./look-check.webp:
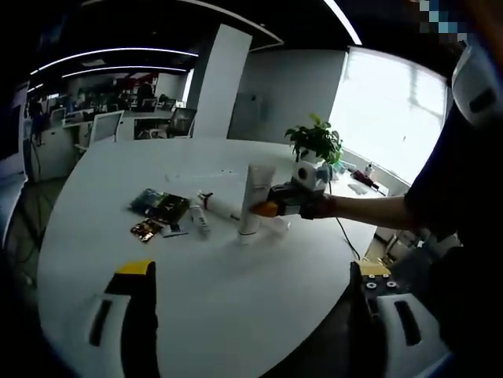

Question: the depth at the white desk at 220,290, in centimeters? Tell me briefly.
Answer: About 24.4 cm.

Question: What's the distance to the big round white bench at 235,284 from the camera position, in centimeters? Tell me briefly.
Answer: About 26.6 cm from the camera.

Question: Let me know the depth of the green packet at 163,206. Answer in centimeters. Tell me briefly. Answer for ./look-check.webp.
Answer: Depth: 39.2 cm.

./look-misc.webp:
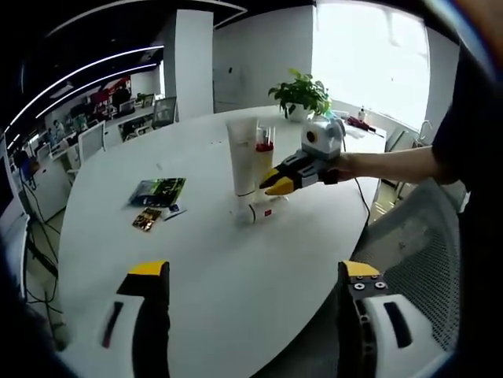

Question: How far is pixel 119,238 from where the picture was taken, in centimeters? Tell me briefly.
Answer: Roughly 26.3 cm from the viewpoint.

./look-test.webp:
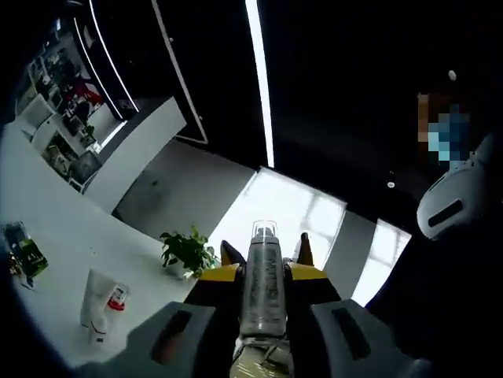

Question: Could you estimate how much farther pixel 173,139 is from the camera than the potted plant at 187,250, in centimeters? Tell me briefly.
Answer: Roughly 296.6 cm.

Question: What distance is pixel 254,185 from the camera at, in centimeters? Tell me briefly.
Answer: Maybe 300.8 cm.

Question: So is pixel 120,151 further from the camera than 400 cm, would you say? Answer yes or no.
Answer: no

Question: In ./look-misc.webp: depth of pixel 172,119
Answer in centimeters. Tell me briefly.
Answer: It's roughly 179.5 cm from the lens.

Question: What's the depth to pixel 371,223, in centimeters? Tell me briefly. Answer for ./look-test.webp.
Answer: Approximately 228.5 cm.

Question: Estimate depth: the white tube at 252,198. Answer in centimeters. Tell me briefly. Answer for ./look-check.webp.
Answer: That's 30.8 cm.

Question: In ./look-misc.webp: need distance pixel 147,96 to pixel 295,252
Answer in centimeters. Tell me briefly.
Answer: Somewhere around 413.6 cm.

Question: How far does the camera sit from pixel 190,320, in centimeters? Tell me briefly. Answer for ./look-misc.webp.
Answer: The depth is 16.6 cm.

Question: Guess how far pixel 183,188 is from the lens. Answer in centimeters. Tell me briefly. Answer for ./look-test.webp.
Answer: Depth: 302.3 cm.

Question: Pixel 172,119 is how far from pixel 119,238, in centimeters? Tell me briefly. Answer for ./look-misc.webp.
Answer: Straight line: 197.3 cm.

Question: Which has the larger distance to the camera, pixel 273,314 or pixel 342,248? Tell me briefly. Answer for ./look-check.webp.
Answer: Pixel 342,248 sits farther back.

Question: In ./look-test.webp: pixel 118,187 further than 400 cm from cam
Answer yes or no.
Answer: no

